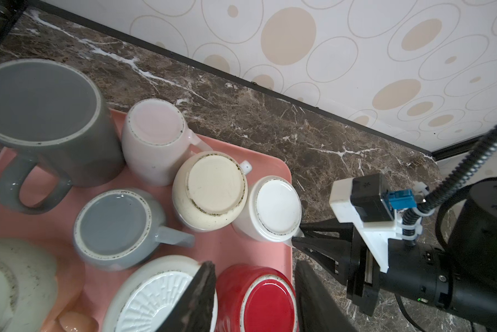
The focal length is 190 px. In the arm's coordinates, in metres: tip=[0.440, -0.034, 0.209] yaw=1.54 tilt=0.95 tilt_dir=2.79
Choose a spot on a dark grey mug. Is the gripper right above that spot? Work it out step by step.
Dark grey mug: at (52, 118)
Going straight down, the gripper lands at: (196, 260)
Error right in the picture ~ -0.140 m
Error up in the picture ~ 0.101 m
Picture right, in the arm's axes = (cos(yaw), sin(yaw)) = (cos(1.54), sin(1.54)) = (0.031, 1.000)
Picture up, in the arm's axes = (-sin(yaw), cos(yaw)) = (-1.000, 0.031)
Move = error right * picture right + error up * picture up = -0.140 * (0.031, 1.000) + 0.101 * (-1.000, 0.031) = (-0.105, -0.137) m
Goal = tip + move = (0.440, -0.034) + (-0.105, -0.137) = (0.335, -0.171) m
Length of the move = sqrt((-0.105)**2 + (-0.137)**2) = 0.173 m
Lined up (within 0.02 m)? 0.173 >= 0.02, so no
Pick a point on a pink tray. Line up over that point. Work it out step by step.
Pink tray: at (221, 247)
Going straight down, the gripper lands at: (196, 260)
Error right in the picture ~ 0.036 m
Error up in the picture ~ 0.016 m
Picture right, in the arm's axes = (cos(yaw), sin(yaw)) = (cos(1.54), sin(1.54)) = (0.031, 1.000)
Picture up, in the arm's axes = (-sin(yaw), cos(yaw)) = (-1.000, 0.031)
Move = error right * picture right + error up * picture up = 0.036 * (0.031, 1.000) + 0.016 * (-1.000, 0.031) = (-0.015, 0.036) m
Goal = tip + move = (0.440, -0.034) + (-0.015, 0.036) = (0.425, 0.002) m
Length of the move = sqrt((-0.015)**2 + 0.036**2) = 0.039 m
Lined up before the move (within 0.02 m)? 0.039 >= 0.02, so no
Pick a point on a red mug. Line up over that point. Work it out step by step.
Red mug: at (254, 289)
Going straight down, the gripper lands at: (196, 260)
Error right in the picture ~ 0.051 m
Error up in the picture ~ -0.024 m
Picture right, in the arm's axes = (cos(yaw), sin(yaw)) = (cos(1.54), sin(1.54)) = (0.031, 1.000)
Picture up, in the arm's axes = (-sin(yaw), cos(yaw)) = (-1.000, 0.031)
Move = error right * picture right + error up * picture up = 0.051 * (0.031, 1.000) + (-0.024) * (-1.000, 0.031) = (0.026, 0.050) m
Goal = tip + move = (0.440, -0.034) + (0.026, 0.050) = (0.466, 0.016) m
Length of the move = sqrt(0.026**2 + 0.050**2) = 0.056 m
Lined up before the move (within 0.02 m)? 0.056 >= 0.02, so no
